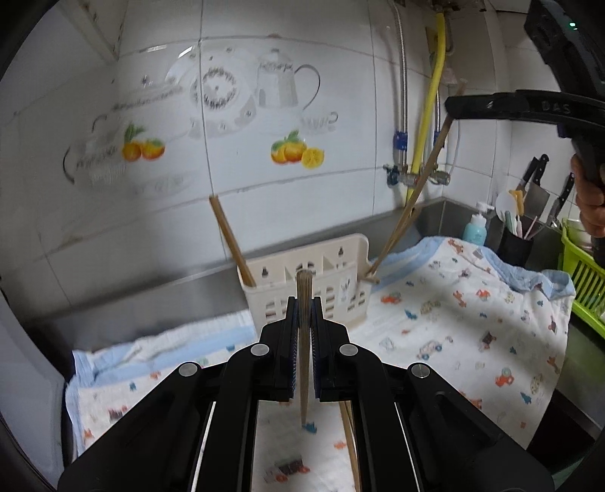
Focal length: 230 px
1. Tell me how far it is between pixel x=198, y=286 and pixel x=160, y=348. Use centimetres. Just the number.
13.4
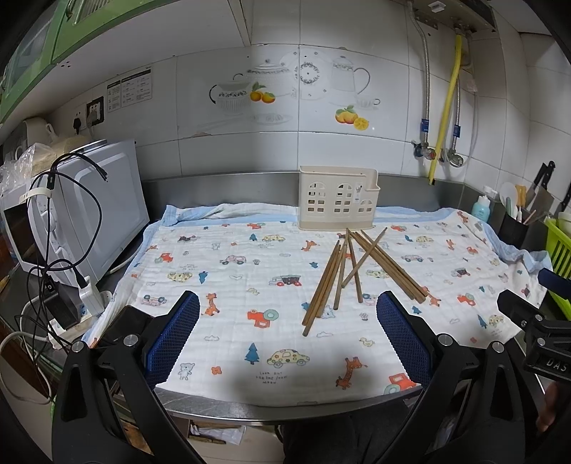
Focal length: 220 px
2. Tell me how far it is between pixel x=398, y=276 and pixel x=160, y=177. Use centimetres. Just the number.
66.0
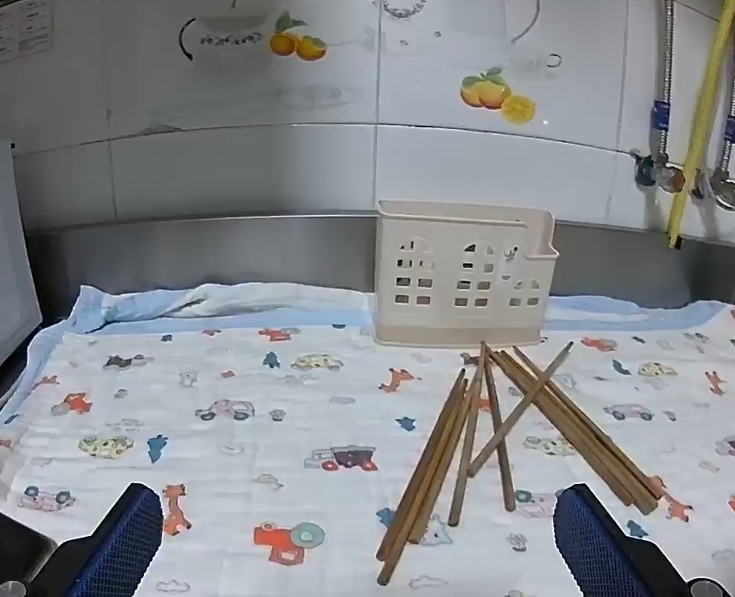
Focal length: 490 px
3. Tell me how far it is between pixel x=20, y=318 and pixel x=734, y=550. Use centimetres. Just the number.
74.0
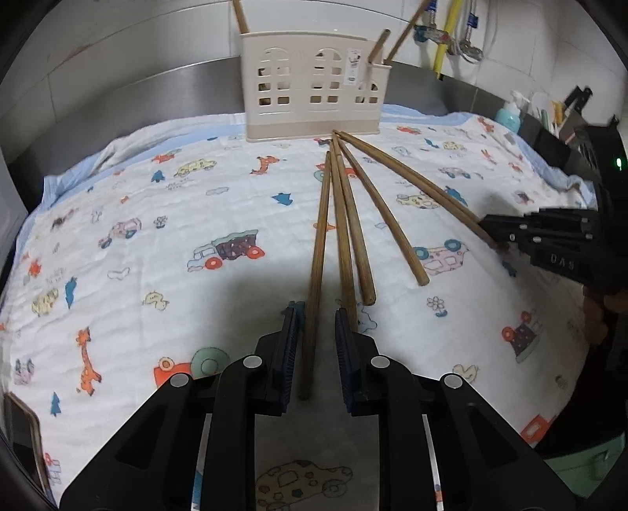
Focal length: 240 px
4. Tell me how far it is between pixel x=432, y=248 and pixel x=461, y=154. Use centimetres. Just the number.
24.6
